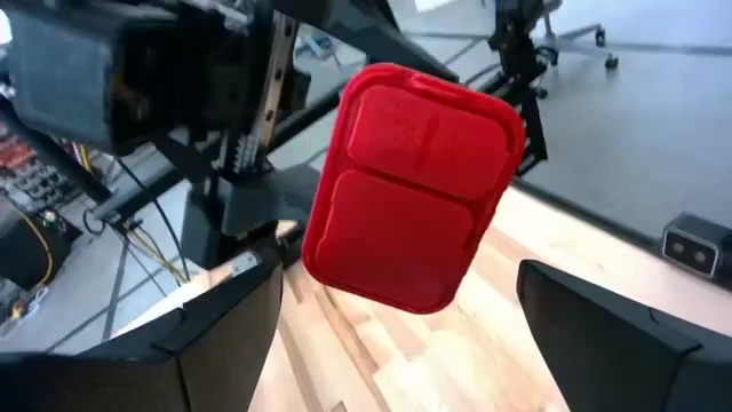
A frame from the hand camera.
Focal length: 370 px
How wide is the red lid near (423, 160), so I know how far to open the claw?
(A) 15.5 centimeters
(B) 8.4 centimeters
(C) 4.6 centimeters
(C) 4.6 centimeters
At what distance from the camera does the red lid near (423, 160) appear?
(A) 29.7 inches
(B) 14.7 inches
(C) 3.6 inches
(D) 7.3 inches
(C) 3.6 inches
